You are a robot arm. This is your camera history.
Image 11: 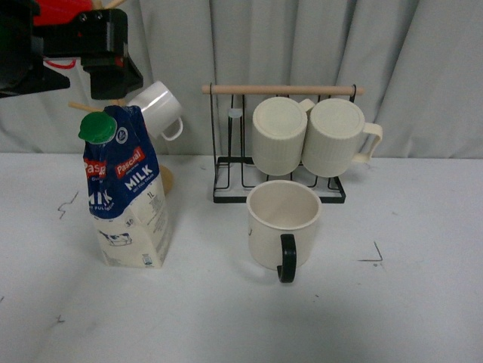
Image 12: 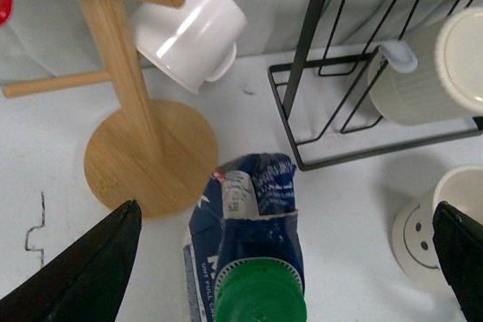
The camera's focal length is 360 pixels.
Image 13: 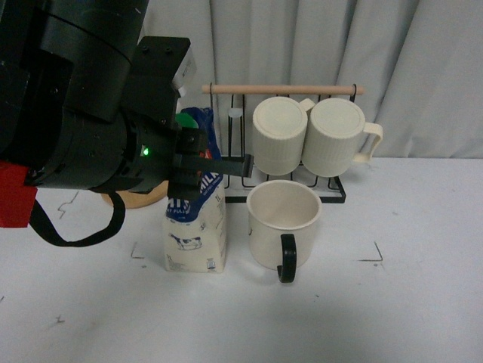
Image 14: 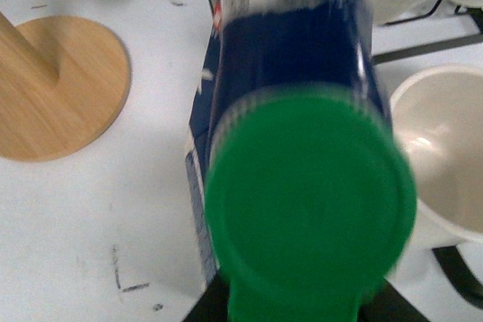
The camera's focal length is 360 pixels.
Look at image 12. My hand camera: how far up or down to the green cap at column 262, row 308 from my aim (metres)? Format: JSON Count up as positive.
{"up_m": -0.036}
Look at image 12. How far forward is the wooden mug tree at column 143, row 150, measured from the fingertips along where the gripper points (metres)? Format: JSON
{"result_m": 0.189}
